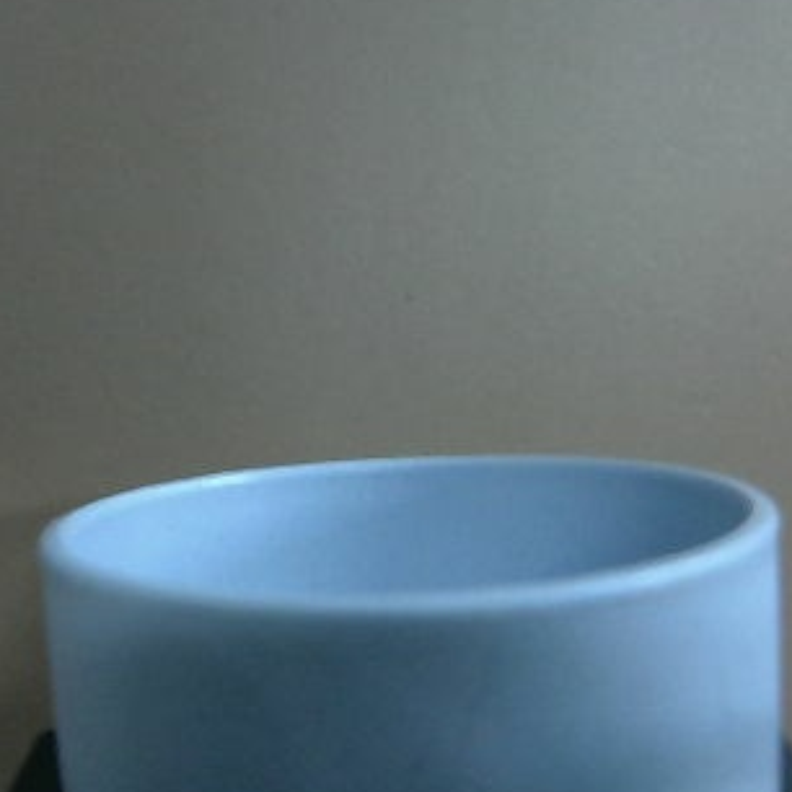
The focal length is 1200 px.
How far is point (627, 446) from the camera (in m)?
0.21
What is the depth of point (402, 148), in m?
0.19
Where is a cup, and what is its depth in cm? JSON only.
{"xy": [389, 707], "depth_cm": 10.1}
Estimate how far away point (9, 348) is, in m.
0.16
